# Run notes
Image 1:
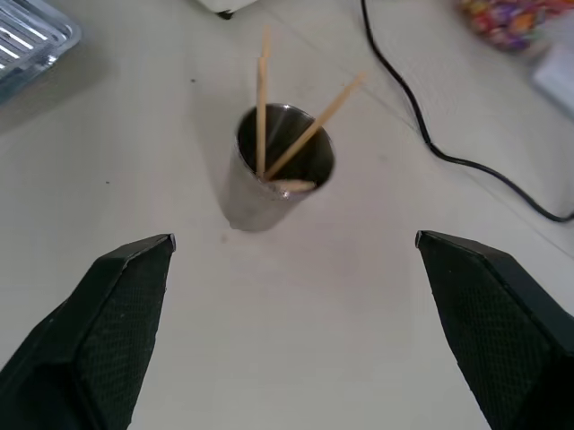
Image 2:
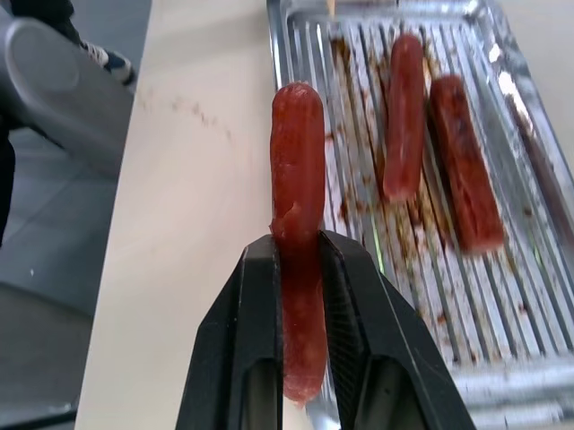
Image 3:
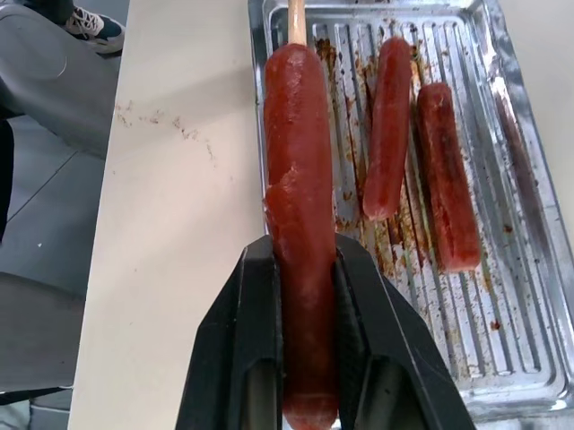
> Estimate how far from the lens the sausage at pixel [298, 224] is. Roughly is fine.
8 cm
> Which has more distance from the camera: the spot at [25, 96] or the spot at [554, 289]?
The spot at [25, 96]
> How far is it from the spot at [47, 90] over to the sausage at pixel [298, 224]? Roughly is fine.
33 cm
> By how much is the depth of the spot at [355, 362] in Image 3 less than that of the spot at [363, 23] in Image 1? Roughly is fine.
39 cm
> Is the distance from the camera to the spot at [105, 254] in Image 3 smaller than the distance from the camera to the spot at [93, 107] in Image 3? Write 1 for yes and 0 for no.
1
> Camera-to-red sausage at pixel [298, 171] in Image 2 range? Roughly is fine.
9 cm
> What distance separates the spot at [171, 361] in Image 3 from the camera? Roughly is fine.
15 cm
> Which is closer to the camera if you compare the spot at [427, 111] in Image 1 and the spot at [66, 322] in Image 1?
The spot at [66, 322] in Image 1
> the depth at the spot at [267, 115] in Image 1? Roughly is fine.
23 cm
